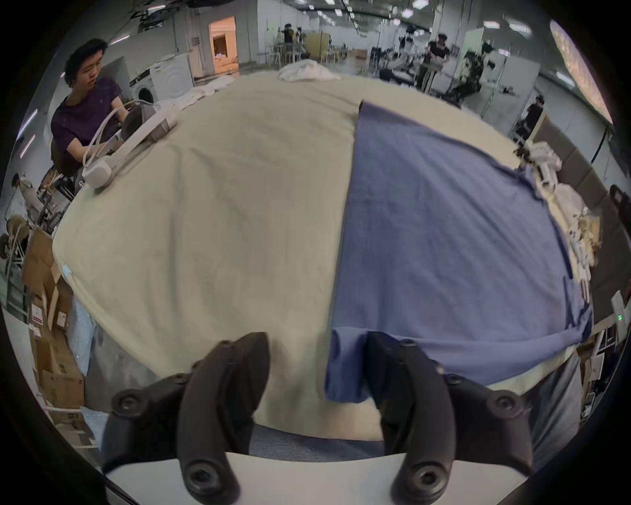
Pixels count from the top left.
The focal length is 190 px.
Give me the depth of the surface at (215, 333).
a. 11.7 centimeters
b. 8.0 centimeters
a.
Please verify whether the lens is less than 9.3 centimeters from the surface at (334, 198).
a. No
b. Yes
a.
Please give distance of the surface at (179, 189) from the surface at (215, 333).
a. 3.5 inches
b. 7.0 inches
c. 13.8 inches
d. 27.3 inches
b.
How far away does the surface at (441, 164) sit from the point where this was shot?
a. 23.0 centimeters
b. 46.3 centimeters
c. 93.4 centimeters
a.
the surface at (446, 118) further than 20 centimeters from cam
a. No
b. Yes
b.
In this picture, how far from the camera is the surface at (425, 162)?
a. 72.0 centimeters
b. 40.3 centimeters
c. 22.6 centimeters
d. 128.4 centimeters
c.
